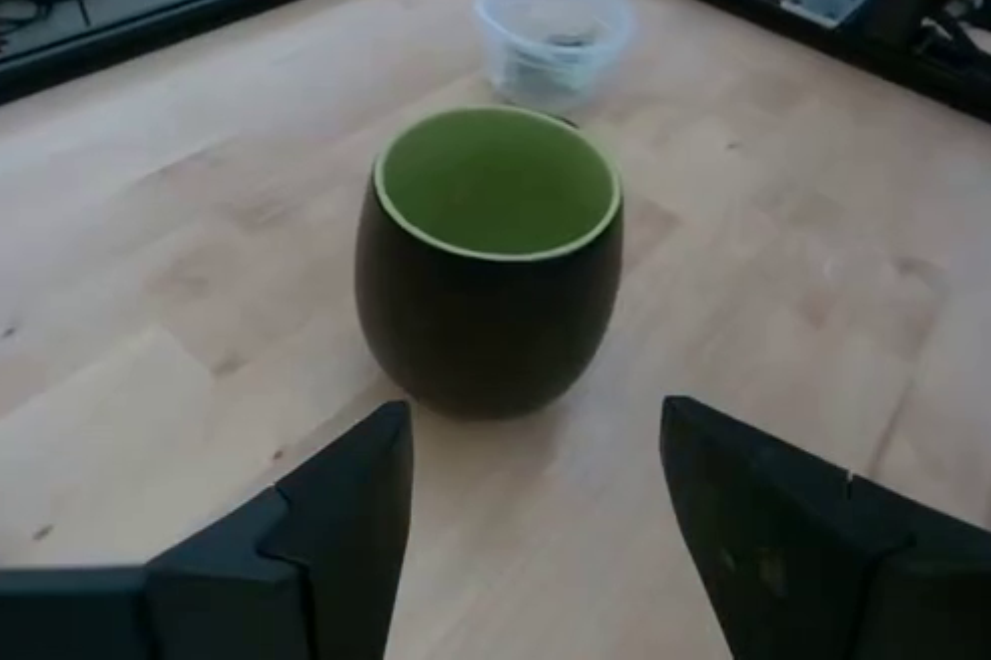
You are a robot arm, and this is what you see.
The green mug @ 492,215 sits 7in from the gripper's fingertips.
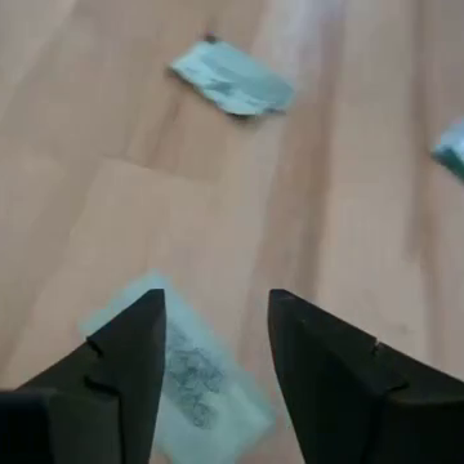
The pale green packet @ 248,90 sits 5in from the gripper's fingertips.
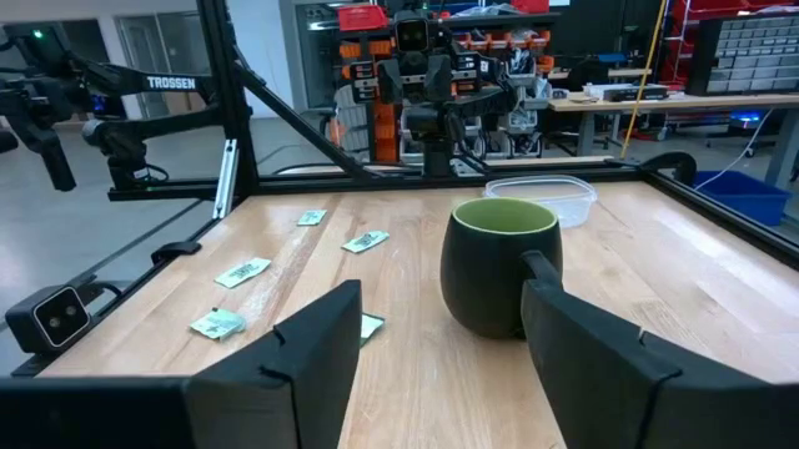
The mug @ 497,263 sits 8in from the gripper's fingertips.
